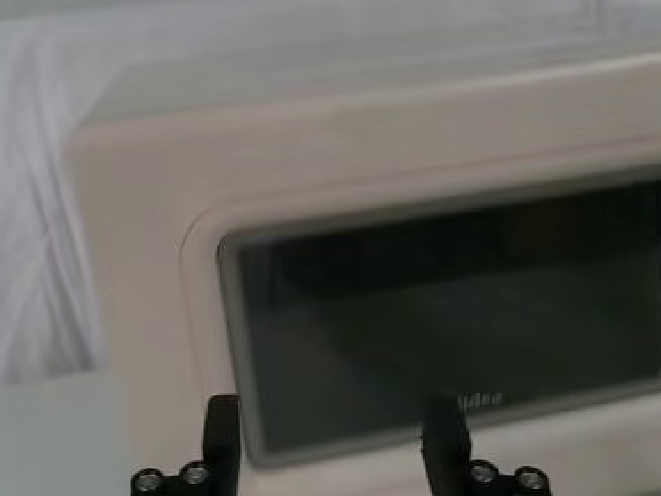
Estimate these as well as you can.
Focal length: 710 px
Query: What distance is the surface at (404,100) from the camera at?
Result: 11.8 in
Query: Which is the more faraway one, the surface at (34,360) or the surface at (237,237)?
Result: The surface at (34,360)
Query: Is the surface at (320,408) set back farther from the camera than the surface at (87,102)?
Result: No
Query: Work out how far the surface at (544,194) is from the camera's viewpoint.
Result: 13.1 in
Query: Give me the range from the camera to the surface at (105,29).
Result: 23.5 in
